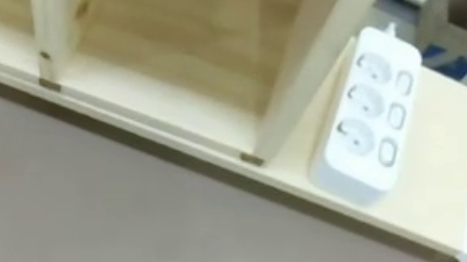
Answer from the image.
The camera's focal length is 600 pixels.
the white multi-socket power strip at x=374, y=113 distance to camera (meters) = 0.529
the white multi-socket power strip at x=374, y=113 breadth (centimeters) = 7.4
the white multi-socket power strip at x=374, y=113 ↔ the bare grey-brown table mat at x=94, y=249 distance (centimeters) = 28.1
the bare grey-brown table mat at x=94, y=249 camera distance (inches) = 20.4
